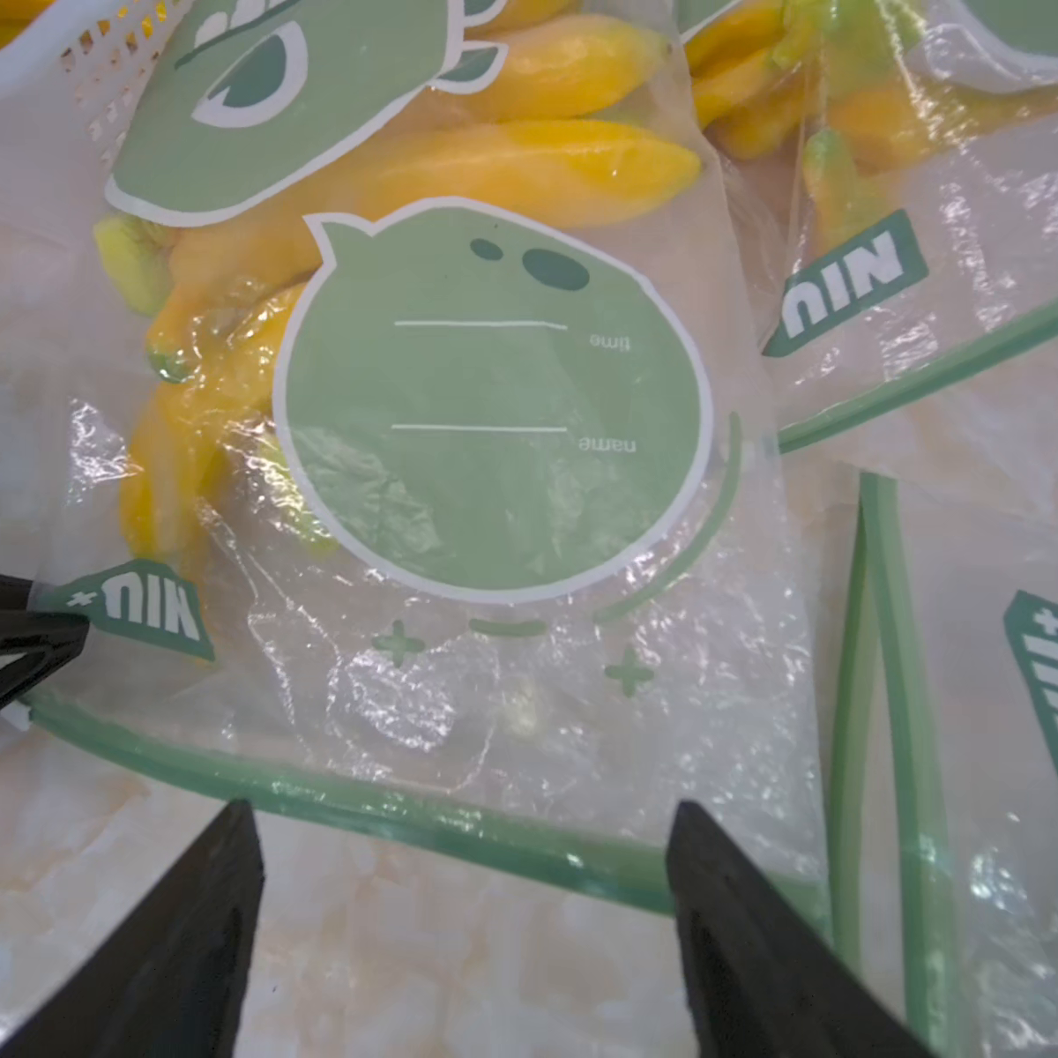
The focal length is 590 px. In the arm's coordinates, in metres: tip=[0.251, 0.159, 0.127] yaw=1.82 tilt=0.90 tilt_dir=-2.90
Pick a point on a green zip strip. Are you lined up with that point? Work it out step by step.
Green zip strip: pixel (424, 825)
Spot straight below the gripper: (472, 824)
Gap right in the image ≈ -0.016 m
Gap up in the image ≈ -0.001 m
Image right, in the arm's axes = (cos(yaw), sin(yaw)) = (cos(1.82), sin(1.82)) = (-0.247, 0.969)
Image up, in the arm's axes = (-sin(yaw), cos(yaw)) = (-0.969, -0.247)
Move = gap right × image right + gap up × image up = -0.016 × (-0.247, 0.969) + (-0.001) × (-0.969, -0.247) = (0.005, -0.015) m
Target = tip + move = (0.251, 0.159) + (0.005, -0.015) = (0.256, 0.144) m
Distance to move = √(0.005² + (-0.015)²) = 0.016 m
Lined up (within 0.02 m)? 0.016 < 0.02, so yes
